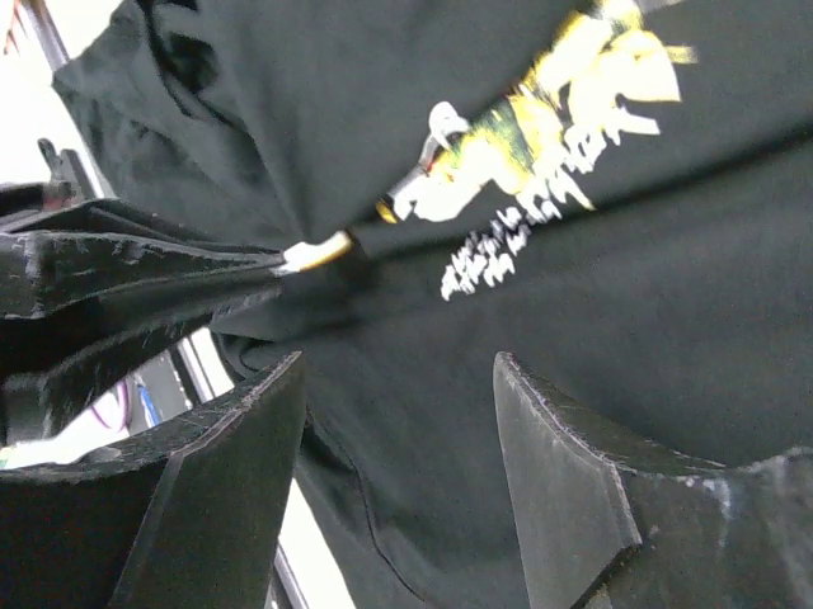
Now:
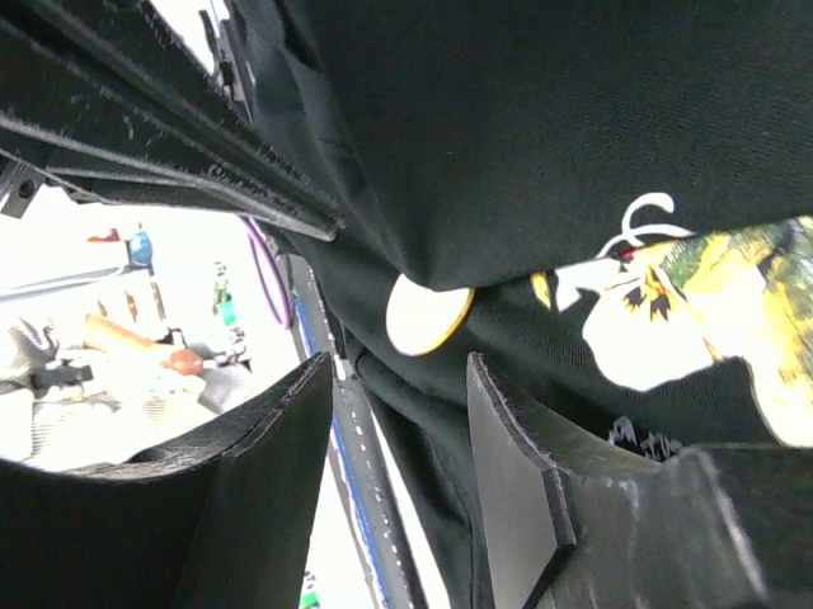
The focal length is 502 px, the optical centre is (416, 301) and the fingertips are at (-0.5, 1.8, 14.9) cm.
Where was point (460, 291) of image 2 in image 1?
[335, 236]
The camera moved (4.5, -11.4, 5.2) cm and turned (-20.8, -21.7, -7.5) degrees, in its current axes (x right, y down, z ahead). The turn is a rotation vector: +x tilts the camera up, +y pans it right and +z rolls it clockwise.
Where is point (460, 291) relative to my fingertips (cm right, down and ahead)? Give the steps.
Match in image 1: (335, 236)
Lens distortion: small
Without the rotation = (335, 236) rotated by (20.8, 21.7, 7.5) degrees = (556, 29)
Disparity in y = 29 − 291 = -262 px
Pixels from centre = 29 − 301 = -272 px
Depth = (focal length × move down − pixels from centre × move ahead) ÷ disparity = (502 × (-11.4) − (-272) × 5.2) ÷ (-262) = (-5722.8 − (-1414.4)) ÷ (-262) = -4308.4 ÷ (-262) = 16.4 cm
Right of the camera = (x − centre x) × depth ÷ focal length = (460 − 416) × 16.4 ÷ 502 = 1.4 cm
Down from the camera = (y − centre y) × depth ÷ focal length = (291 − 301) × 16.4 ÷ 502 = -0.3 cm
Offset = (right, down, depth) − fingertips = (1.4, -0.3, 16.4) − (-0.5, 1.8, 14.9) = (1.9, -2.1, 1.5) cm
Between the fingers? no
